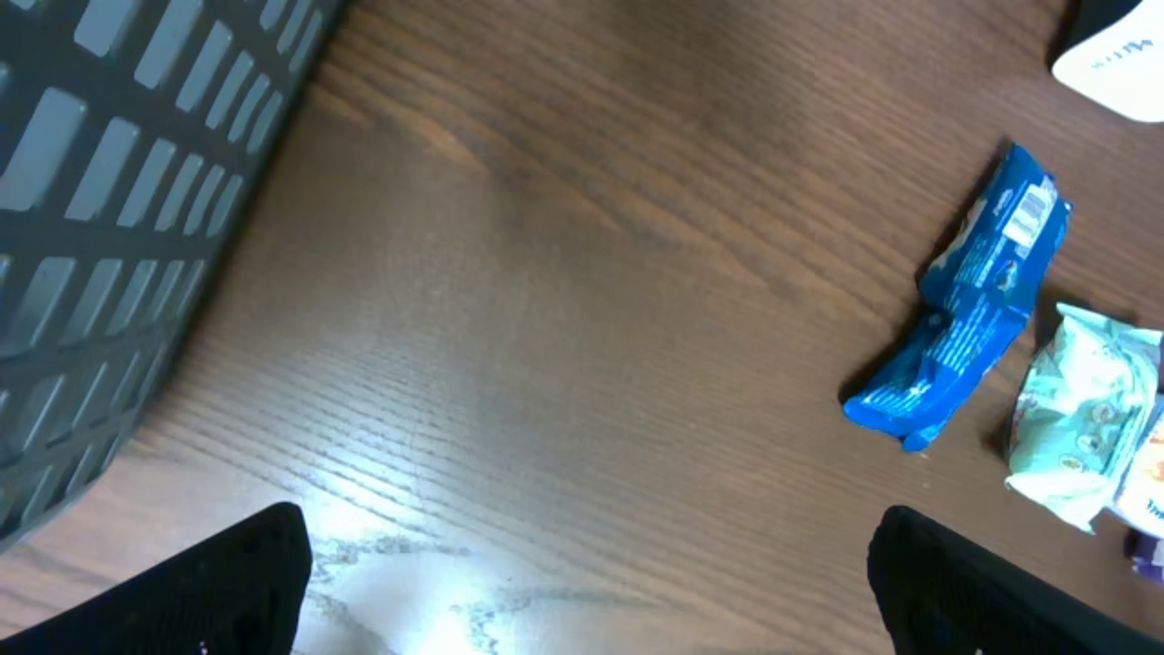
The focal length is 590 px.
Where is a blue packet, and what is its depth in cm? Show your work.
Pixel: (984, 275)
Endpoints: (886, 432), (1054, 181)
Apparent size = sqrt((1054 - 886)**2 + (432 - 181)**2) = 302 px
Actual size ~ 16.2 cm
Depth = focal length * actual size / apparent size = 590 * 16.2 / 302 = 31.6 cm
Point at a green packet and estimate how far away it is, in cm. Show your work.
Pixel: (1093, 379)
Endpoints: (1044, 506), (1117, 322)
Apparent size = sqrt((1117 - 1044)**2 + (506 - 322)**2) = 198 px
Actual size ~ 11.2 cm
Depth = focal length * actual size / apparent size = 590 * 11.2 / 198 = 33.4 cm
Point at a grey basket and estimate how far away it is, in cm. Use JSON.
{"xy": [151, 82], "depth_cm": 16.4}
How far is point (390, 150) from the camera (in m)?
0.28
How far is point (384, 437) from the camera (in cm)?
28.9
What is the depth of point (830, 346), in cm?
32.8
